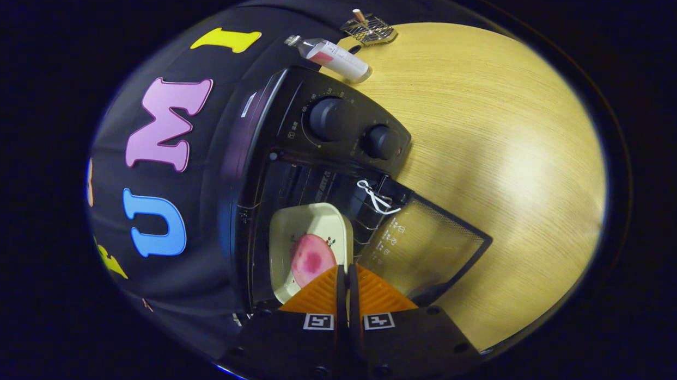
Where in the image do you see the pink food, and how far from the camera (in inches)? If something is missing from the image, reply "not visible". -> column 310, row 260, 6.9 in
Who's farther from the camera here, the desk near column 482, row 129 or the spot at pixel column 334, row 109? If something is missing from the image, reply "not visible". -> desk near column 482, row 129
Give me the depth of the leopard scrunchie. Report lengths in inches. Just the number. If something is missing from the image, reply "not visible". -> not visible
